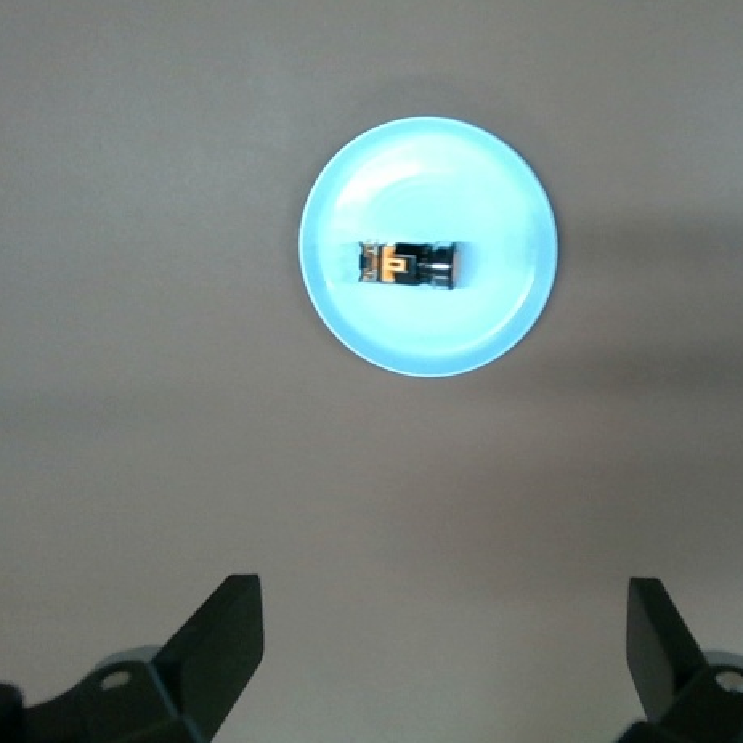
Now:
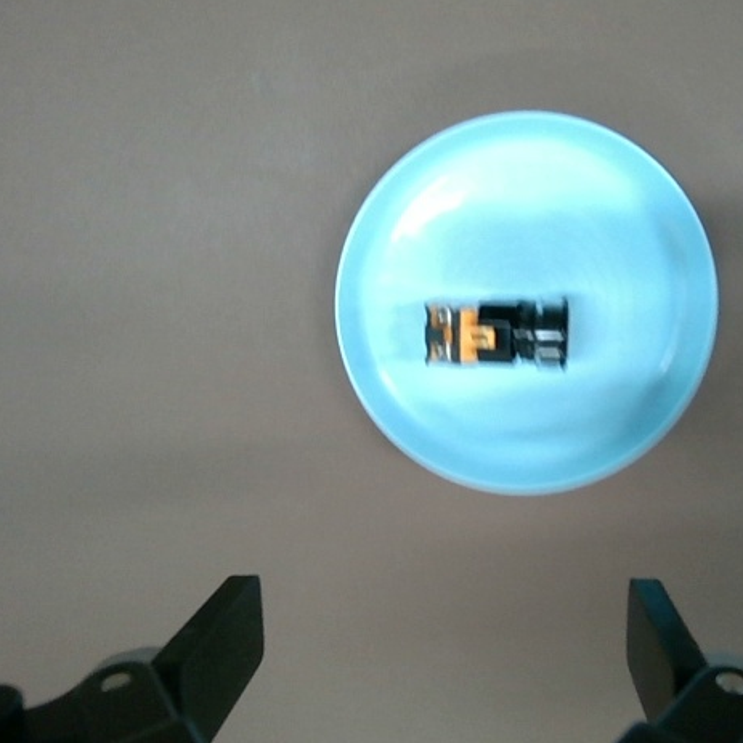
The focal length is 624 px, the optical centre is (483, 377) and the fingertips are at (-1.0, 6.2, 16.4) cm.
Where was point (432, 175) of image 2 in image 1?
[371, 154]
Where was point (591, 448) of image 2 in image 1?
[468, 345]
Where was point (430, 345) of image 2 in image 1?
[363, 269]
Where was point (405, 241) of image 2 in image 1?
[349, 198]
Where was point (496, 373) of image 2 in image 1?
[405, 289]
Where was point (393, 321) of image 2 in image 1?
[339, 255]
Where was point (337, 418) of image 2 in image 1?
[298, 320]
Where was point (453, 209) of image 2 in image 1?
[384, 179]
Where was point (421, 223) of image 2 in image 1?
[361, 187]
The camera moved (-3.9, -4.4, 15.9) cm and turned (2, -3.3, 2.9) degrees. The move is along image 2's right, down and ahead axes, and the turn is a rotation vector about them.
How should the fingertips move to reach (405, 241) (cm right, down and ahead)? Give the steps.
Match in image 1: (349, 198)
Lens distortion: small
Without the rotation = (349, 198) rotated by (-2, 3.3, -2.9) degrees = (379, 229)
Shift in x = 379 - 405 = -26 px
Pixels from centre = 379 - 483 = -104 px
Depth = (focal length × move right - pixels from centre × move ahead) / shift = (624 × (-3.9) - (-104) × 15.9) / (-26) = (-2433.6 - (-1653.6)) / (-26) = -780 / (-26) = 30.0 cm
Right of the camera = (x - centre x) × depth / focal length = (405 - 483) × 30.0 / 624 = -3.8 cm
Down from the camera = (y - centre y) × depth / focal length = (241 - 377) × 30.0 / 624 = -6.5 cm
Offset = (right, down, depth) - fingertips = (-3.8, -6.5, 30.0) - (-1.0, 6.2, 16.4) = (-2.8, -12.7, 13.6) cm
Between the fingers? no
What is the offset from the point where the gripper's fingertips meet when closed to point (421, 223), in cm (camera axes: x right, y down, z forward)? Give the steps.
Match in image 1: (361, 187)
Lens distortion: small
Without the rotation = (361, 187) rotated by (-2, 3.3, -2.9) degrees = (390, 218)
Shift in x = 390 - 421 = -31 px
Pixels from centre = 390 - 483 = -93 px
Depth = (focal length × move right - pixels from centre × move ahead) / shift = (624 × (-3.9) - (-93) × 15.9) / (-31) = (-2433.6 - (-1478.7)) / (-31) = -954.9 / (-31) = 30.8 cm
Right of the camera = (x - centre x) × depth / focal length = (421 - 483) × 30.8 / 624 = -3.1 cm
Down from the camera = (y - centre y) × depth / focal length = (223 - 377) × 30.8 / 624 = -7.6 cm
Offset = (right, down, depth) - fingertips = (-3.1, -7.6, 30.8) - (-1.0, 6.2, 16.4) = (-2.1, -13.8, 14.4) cm
Between the fingers? no
